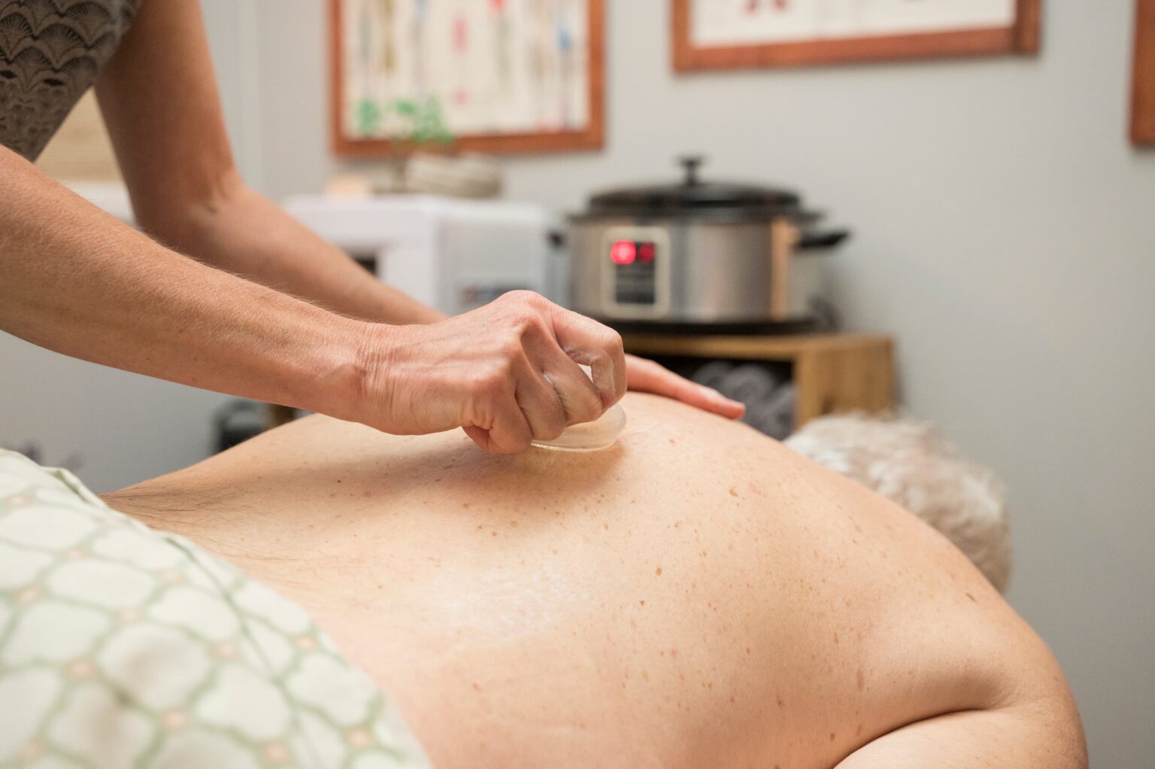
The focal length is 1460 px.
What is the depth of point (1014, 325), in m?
2.131
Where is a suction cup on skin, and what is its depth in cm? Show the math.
Position in the image: (590, 433)
Endpoints: (540, 448), (625, 420)
Span in pixels = sqrt((625 - 540)**2 + (448 - 420)**2) = 89 px
Real span ~ 6.3 cm
Distance from the camera = focal length * real span / span in pixels = 1460 * 6.3 / 89 = 103.3 cm
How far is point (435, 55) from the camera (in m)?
2.515
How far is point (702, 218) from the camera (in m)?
1.943
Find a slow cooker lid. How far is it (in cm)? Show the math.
Position in the image: (695, 196)
Endpoints: (592, 198), (799, 198)
Span in pixels = 799 - 592 = 207 px
Real span ~ 28.0 cm
Distance from the camera = focal length * real span / span in pixels = 1460 * 28.0 / 207 = 197.5 cm
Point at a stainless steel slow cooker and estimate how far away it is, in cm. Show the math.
Position in the image: (698, 256)
Endpoints: (571, 258), (846, 237)
Span in pixels = sqrt((846 - 571)**2 + (258 - 237)**2) = 276 px
Real span ~ 37.2 cm
Distance from the camera = focal length * real span / span in pixels = 1460 * 37.2 / 276 = 196.8 cm
